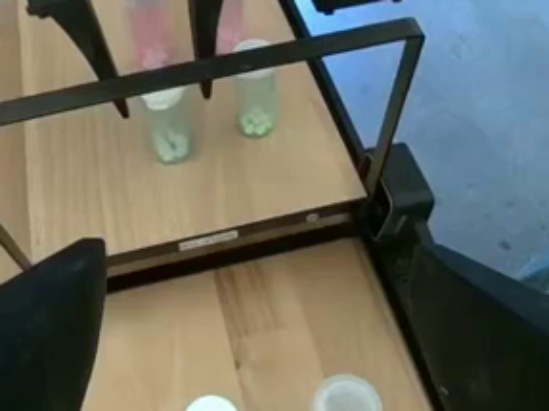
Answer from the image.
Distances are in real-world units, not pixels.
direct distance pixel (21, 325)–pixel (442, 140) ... 152.7 cm
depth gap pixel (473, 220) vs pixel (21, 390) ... 132.8 cm
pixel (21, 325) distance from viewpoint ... 7.1 cm
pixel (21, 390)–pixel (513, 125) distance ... 162.2 cm
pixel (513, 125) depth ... 156.0 cm
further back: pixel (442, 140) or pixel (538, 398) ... pixel (442, 140)
